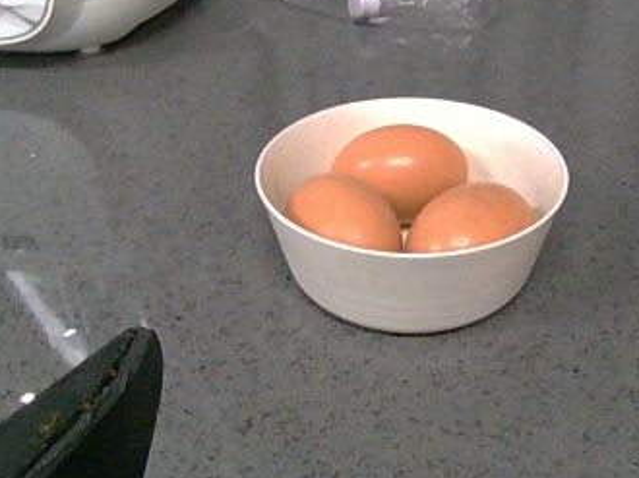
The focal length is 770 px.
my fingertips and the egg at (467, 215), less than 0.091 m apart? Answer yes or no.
No.

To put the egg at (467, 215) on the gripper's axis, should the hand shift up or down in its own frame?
Down.

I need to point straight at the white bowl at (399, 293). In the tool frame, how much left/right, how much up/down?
Left 0.008 m, then down 0.093 m.

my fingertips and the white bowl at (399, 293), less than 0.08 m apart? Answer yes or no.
No.

